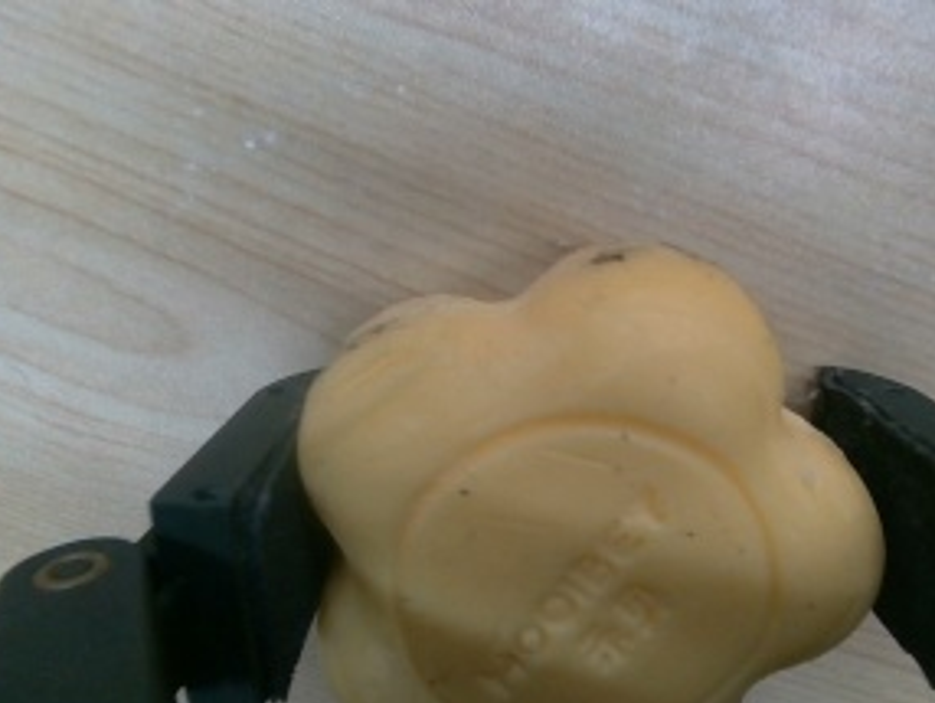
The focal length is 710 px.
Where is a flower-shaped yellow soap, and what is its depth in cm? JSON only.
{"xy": [603, 524], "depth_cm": 6.0}
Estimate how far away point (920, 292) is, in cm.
9.5
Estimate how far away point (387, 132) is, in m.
0.088
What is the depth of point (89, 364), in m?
0.098
